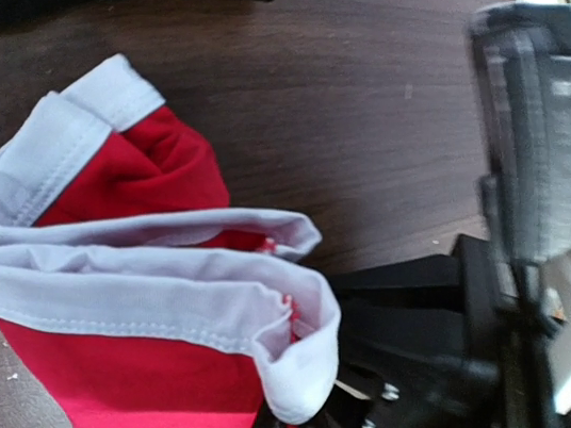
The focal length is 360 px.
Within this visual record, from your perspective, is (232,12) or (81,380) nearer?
(81,380)

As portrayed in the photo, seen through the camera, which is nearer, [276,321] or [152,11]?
[276,321]

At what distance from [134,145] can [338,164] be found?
8.5 cm

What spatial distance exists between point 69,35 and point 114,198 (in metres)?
0.059

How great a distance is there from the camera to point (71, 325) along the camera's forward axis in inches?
2.86

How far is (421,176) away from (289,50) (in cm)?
9.2

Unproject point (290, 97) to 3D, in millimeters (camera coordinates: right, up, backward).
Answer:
(2, 45, -132)

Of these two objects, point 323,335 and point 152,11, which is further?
point 152,11

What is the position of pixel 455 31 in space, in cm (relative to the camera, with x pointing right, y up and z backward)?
(9.3, 10.1, -16.5)

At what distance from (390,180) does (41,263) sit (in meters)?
0.144

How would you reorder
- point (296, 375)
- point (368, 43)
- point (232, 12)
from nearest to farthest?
point (296, 375) < point (232, 12) < point (368, 43)

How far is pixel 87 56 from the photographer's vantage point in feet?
0.318

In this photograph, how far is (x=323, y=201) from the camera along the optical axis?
149mm

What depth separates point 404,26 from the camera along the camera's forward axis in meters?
0.149

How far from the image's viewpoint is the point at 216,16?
11.2 centimetres

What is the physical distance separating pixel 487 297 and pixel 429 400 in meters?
0.037

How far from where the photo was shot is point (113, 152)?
84 millimetres

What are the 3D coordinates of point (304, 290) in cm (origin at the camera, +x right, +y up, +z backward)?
(0.4, -1.7, -7.9)

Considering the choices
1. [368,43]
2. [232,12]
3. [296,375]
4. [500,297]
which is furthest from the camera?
[368,43]

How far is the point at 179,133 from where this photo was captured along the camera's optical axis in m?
0.097

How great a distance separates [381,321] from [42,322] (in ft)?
0.285

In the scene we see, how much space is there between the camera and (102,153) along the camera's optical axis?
82 mm

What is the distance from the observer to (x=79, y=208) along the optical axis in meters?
0.082
